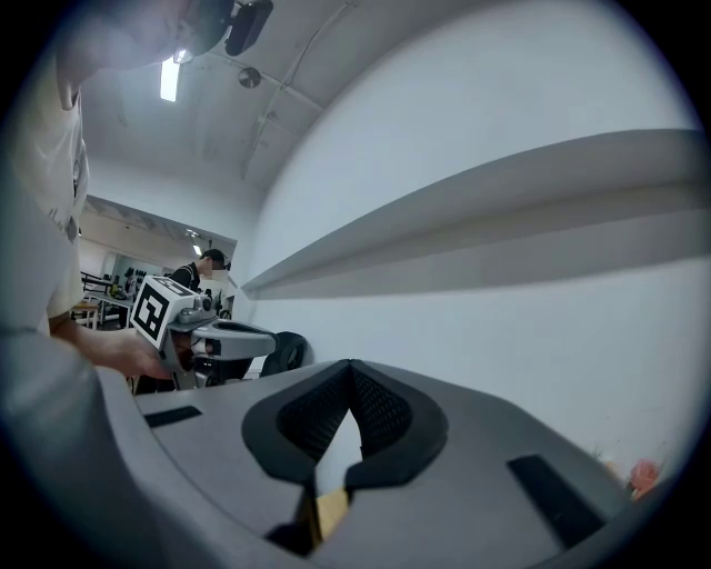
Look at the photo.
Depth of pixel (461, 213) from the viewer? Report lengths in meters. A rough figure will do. It's about 0.32 meters away.
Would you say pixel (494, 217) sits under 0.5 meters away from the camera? yes
